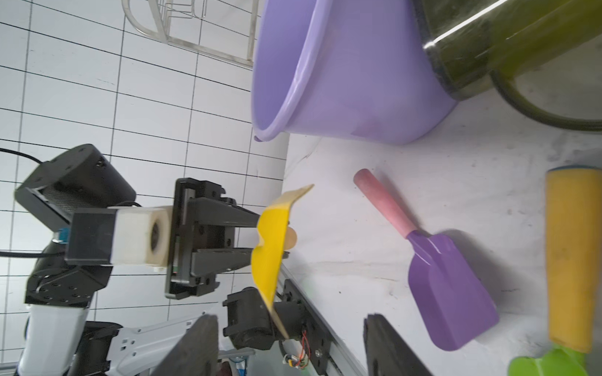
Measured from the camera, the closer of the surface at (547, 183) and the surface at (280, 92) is the surface at (547, 183).
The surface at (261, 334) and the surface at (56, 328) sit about 27.6 cm from each other.
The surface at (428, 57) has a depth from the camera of 18.2 cm.
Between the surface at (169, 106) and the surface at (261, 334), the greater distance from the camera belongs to the surface at (169, 106).
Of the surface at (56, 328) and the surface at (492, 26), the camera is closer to the surface at (492, 26).
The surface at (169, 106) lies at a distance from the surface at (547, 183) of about 70.6 cm.
